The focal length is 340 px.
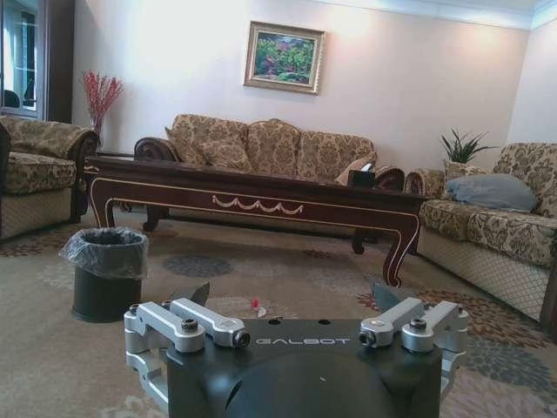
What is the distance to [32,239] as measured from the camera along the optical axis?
1.886 metres

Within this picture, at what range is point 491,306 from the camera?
1684mm

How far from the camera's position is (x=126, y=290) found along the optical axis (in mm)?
1134

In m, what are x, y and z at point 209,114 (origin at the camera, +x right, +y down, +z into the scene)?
(-0.695, -1.038, 3.643)

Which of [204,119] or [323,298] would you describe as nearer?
[323,298]

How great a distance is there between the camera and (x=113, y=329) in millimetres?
1076

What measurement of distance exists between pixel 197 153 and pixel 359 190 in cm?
183.1

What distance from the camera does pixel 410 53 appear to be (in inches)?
141.80

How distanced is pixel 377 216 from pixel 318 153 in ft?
5.777

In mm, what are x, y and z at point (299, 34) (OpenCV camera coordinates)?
(266, -1848, 3536)

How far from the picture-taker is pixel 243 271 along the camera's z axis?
1795 mm

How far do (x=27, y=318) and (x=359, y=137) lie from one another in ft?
10.969

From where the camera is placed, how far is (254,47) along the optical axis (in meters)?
3.546

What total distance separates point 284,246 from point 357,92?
2.115 metres

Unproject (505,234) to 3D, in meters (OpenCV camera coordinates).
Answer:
(1.104, 0.111, 1.615)

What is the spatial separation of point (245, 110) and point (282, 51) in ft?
2.335

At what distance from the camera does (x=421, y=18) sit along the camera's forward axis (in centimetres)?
356.4

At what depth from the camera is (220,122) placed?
338.4cm

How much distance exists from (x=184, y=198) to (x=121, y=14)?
2878mm

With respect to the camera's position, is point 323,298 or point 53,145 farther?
point 53,145

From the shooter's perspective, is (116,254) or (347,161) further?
(347,161)

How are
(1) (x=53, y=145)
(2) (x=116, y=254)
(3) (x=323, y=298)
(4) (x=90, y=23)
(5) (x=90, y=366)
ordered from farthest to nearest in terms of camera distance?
(4) (x=90, y=23)
(1) (x=53, y=145)
(3) (x=323, y=298)
(2) (x=116, y=254)
(5) (x=90, y=366)

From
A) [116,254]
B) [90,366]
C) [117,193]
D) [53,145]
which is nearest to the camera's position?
[90,366]
